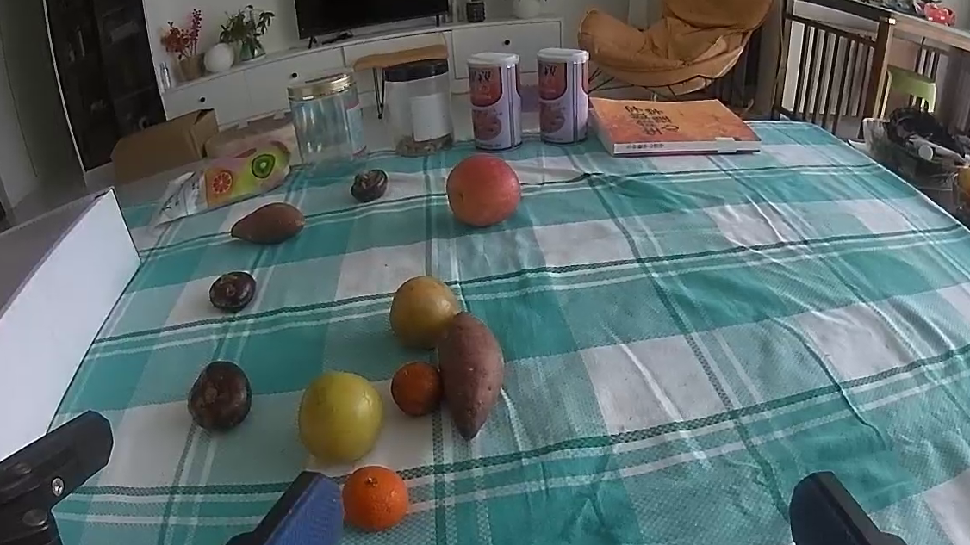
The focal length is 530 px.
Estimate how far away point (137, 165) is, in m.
2.134
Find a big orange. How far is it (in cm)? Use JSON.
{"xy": [483, 189], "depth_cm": 45.7}
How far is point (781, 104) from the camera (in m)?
2.259
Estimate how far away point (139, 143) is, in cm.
207.5
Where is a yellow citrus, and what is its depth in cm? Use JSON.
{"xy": [338, 416], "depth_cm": 26.2}
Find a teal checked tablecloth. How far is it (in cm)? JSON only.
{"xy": [686, 334], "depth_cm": 36.9}
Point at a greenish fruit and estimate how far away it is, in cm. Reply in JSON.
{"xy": [425, 312], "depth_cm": 33.7}
